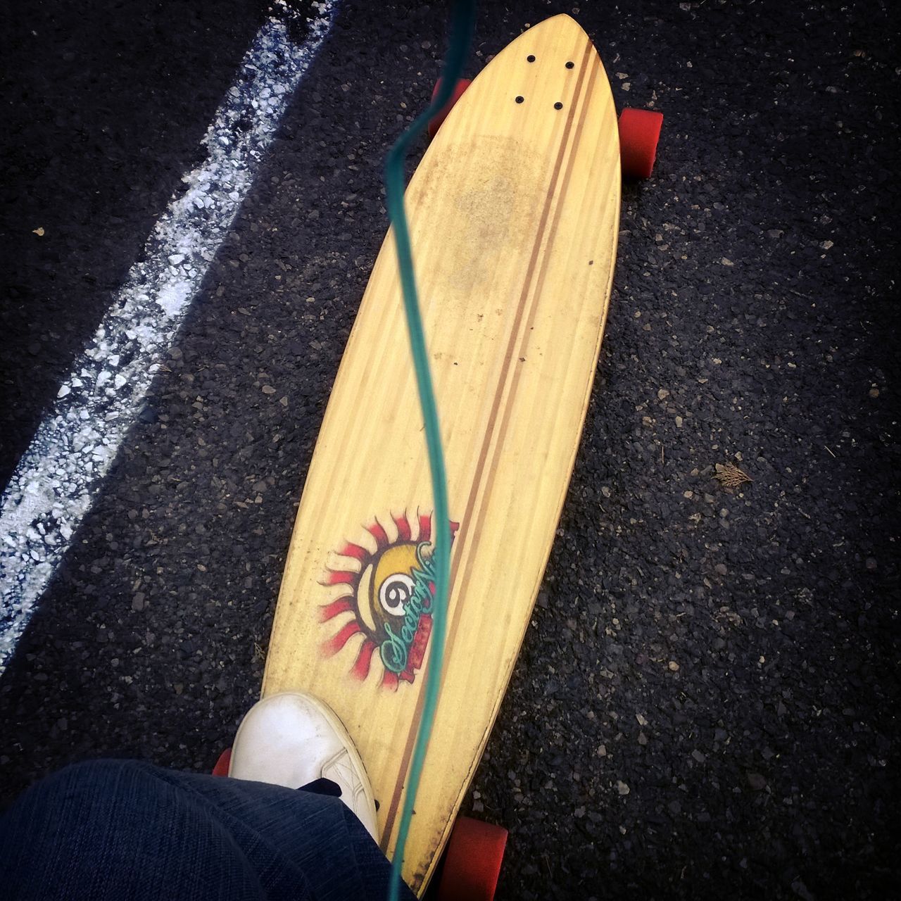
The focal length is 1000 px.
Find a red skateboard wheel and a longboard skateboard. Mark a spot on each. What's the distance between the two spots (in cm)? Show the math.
Red skateboard wheel: pixel (639, 141), depth: about 107.8 cm
Longboard skateboard: pixel (495, 425), depth: about 98.8 cm
Gap across the image: about 34.7 cm
Depth gap = 107.8 - 98.8 = 9.0 cm
Total distance = sqrt(gap across the image^2 + depth gap^2) = sqrt(34.7^2 + 9.0^2) = 35.8 cm
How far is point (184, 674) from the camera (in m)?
0.99
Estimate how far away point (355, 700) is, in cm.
93.2
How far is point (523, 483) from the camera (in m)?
0.97
